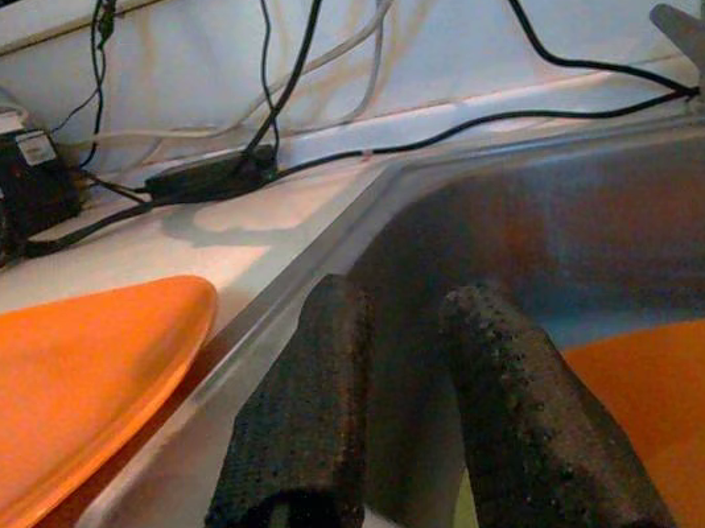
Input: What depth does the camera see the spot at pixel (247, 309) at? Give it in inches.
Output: I'd say 10.3 in.
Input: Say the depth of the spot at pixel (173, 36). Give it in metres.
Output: I'd estimate 0.554 m.
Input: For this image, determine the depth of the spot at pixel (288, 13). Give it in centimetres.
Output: 49.9 cm.
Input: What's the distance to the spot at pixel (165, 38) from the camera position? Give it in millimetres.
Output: Its depth is about 559 mm.
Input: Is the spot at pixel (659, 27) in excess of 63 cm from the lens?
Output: no
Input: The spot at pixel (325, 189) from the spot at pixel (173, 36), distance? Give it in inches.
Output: Somewhere around 10.0 in.
